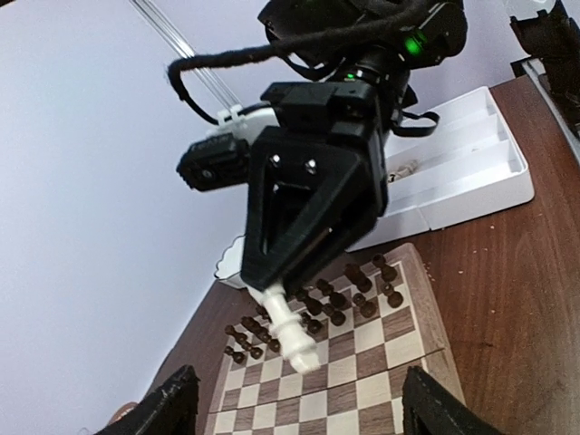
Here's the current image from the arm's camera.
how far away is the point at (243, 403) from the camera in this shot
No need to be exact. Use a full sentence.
The photo places the point at (243, 403) at a depth of 12 inches.

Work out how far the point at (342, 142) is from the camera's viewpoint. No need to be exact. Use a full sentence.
The camera is separated from the point at (342, 142) by 6 inches.

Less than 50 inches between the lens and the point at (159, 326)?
yes

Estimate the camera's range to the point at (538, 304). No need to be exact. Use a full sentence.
The z-distance from the camera to the point at (538, 304) is 8 inches.

